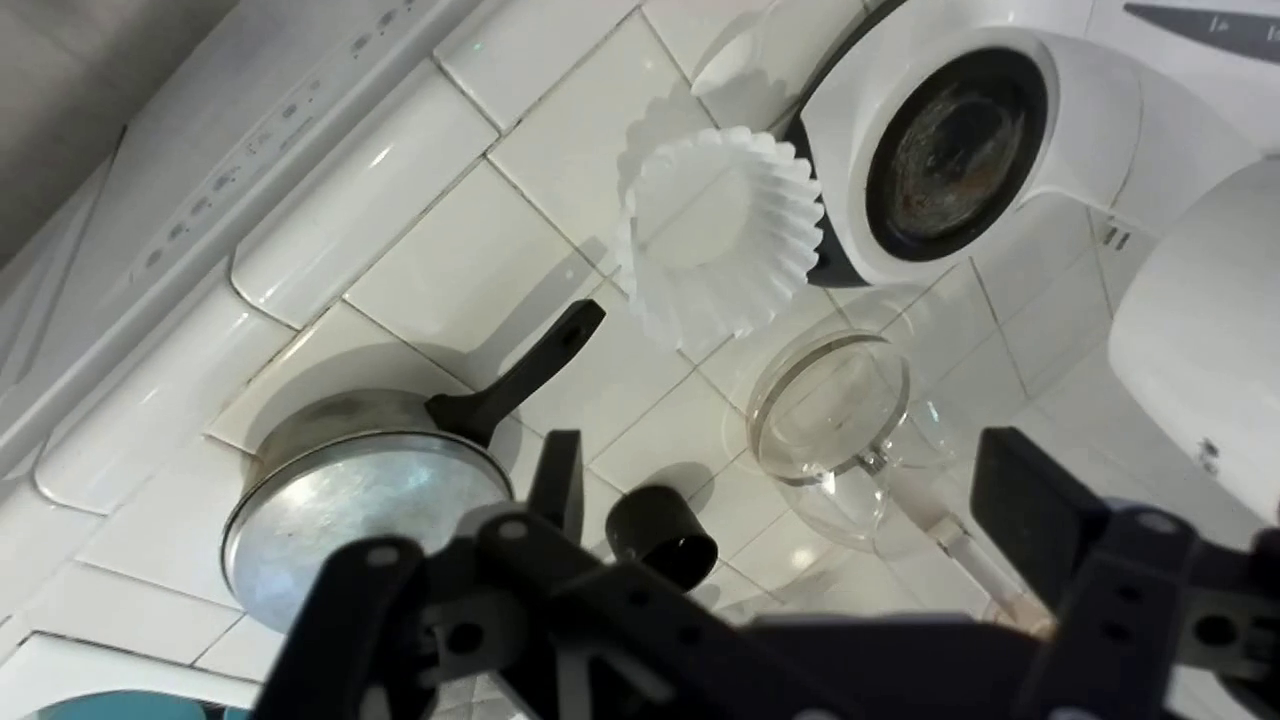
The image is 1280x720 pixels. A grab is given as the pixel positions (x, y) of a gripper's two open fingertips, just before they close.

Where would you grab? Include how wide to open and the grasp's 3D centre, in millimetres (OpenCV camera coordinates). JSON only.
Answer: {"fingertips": [[723, 204], [788, 127]], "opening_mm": 57, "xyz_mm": [65, -118, 432]}

